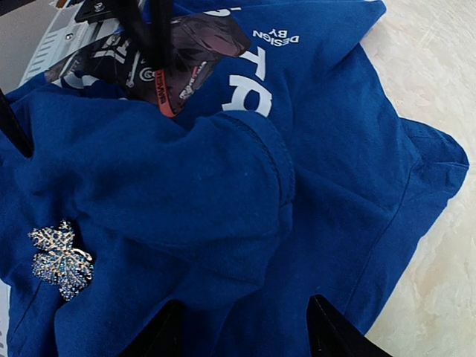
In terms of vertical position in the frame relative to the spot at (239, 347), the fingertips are further up.
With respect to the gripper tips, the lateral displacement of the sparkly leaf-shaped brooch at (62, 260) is 86mm left.
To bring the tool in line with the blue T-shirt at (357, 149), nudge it right.
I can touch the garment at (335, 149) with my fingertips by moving 62mm right, 38mm up and 91mm forward.
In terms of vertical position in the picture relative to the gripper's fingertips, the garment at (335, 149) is further up.
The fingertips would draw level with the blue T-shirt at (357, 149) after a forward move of 90mm.
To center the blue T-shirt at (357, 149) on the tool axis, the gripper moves 79mm right and 39mm up.
